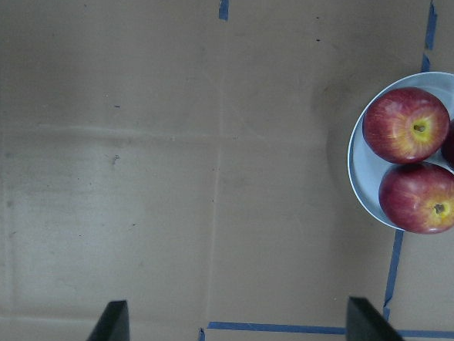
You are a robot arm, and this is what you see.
- the plate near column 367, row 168 in-plane end effector correction: Right 0.169 m; up 0.044 m.
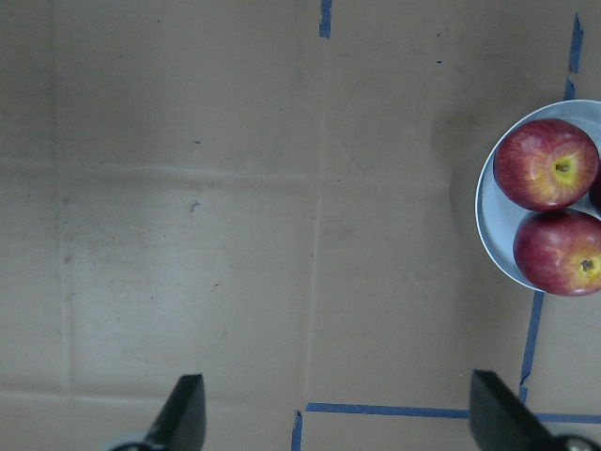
- the plate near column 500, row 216 in-plane end effector correction: Right 0.174 m; up 0.041 m.
